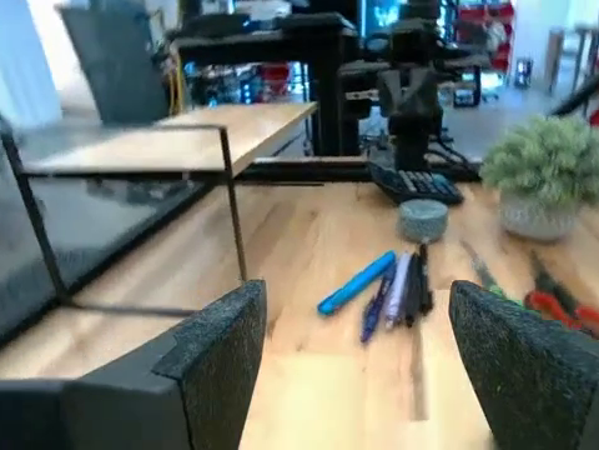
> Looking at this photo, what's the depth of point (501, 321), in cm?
7.9 cm.
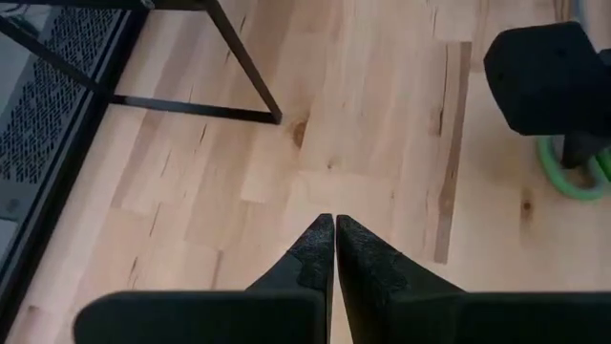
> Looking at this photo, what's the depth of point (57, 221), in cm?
30.5 cm.
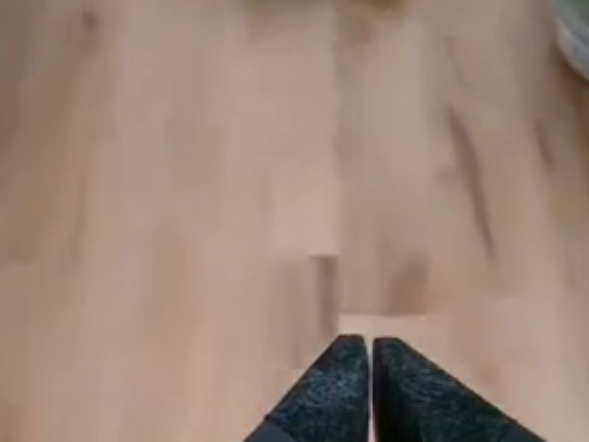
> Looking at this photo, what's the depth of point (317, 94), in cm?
36.5 cm.
